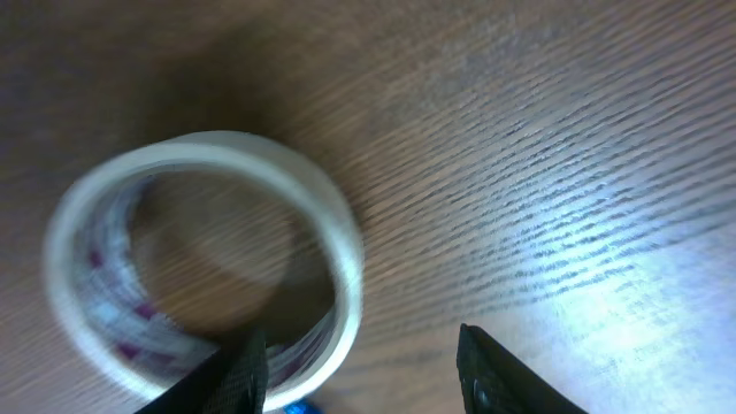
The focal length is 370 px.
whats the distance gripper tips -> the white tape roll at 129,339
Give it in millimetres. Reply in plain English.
The separation between the fingertips and the white tape roll at 129,339 measures 84 millimetres.
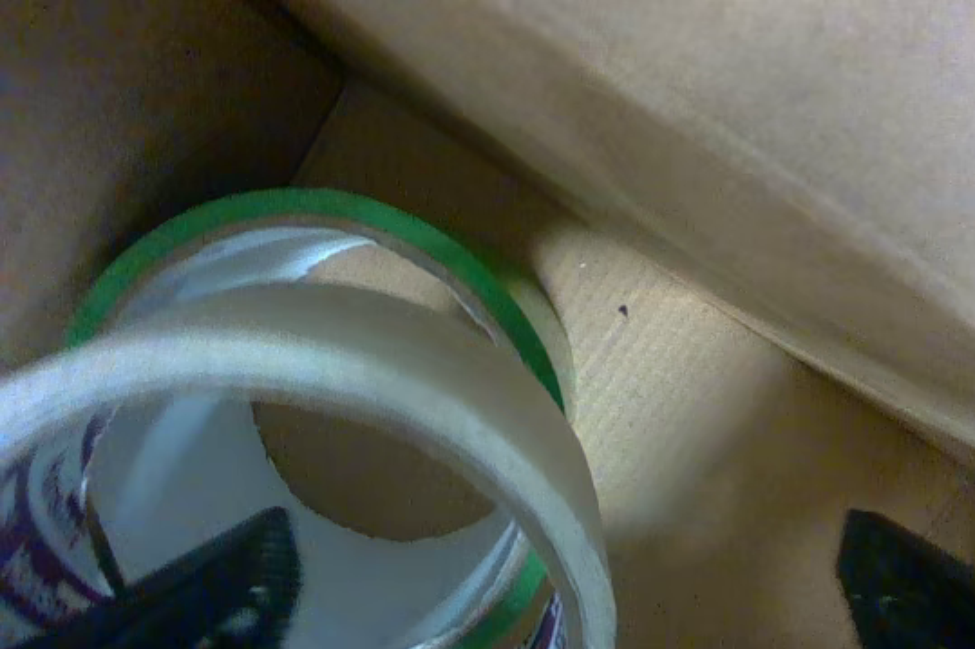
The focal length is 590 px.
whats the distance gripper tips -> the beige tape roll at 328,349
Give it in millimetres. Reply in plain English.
The separation between the fingertips and the beige tape roll at 328,349 measures 52 millimetres.
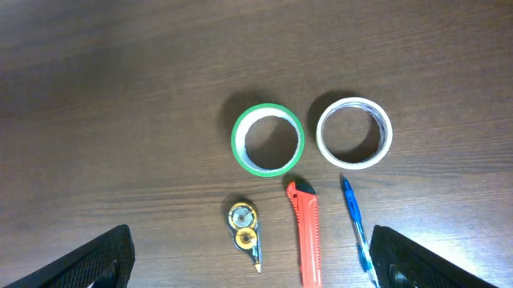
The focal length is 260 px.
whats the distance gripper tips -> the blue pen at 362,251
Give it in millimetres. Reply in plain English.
The separation between the fingertips and the blue pen at 362,251 measures 297 millimetres.
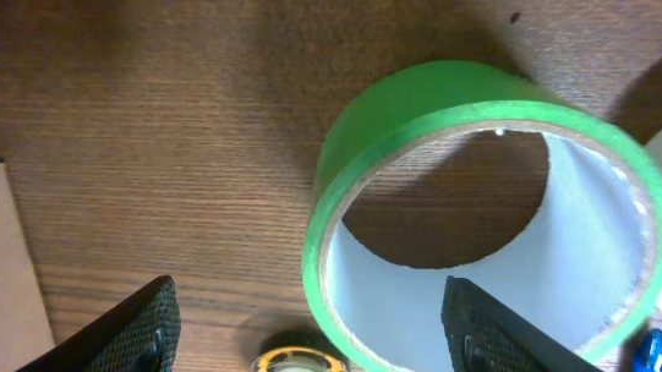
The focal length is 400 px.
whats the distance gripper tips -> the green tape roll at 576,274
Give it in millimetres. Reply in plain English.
The separation between the fingertips and the green tape roll at 576,274 measures 80 millimetres.
